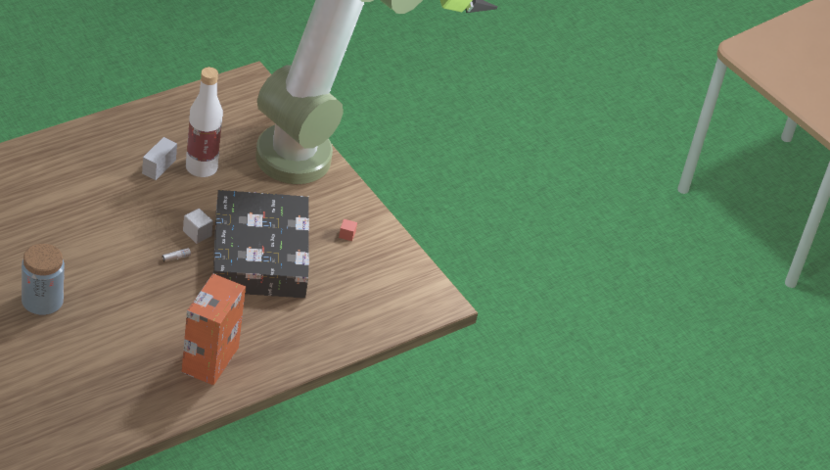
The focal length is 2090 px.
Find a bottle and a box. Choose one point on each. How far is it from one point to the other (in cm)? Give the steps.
Bottle: at (205, 127), depth ≈ 381.5 cm
Box: at (262, 242), depth ≈ 372.5 cm
Gap in the image plane ≈ 23.7 cm
Depth gap = 381.5 - 372.5 = 9.0 cm
Distance = sqrt(gap in the image plane^2 + depth gap^2) = sqrt(23.7^2 + 9.0^2) = 25.4 cm
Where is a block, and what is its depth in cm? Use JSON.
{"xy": [198, 225], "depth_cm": 375.1}
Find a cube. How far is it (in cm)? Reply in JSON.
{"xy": [347, 230], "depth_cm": 381.8}
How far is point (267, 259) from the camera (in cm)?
369.6
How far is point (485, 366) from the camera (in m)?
4.718
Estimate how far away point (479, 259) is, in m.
4.959
